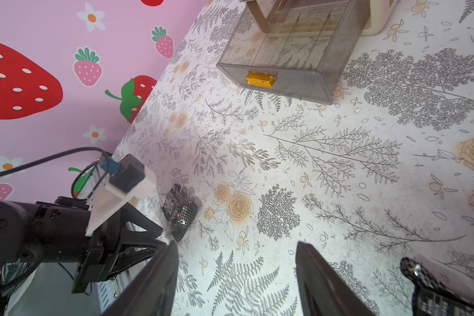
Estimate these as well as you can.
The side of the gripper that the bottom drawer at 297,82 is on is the right.
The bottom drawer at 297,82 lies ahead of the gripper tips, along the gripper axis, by 19.9 cm.
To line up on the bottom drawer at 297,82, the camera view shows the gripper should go up.
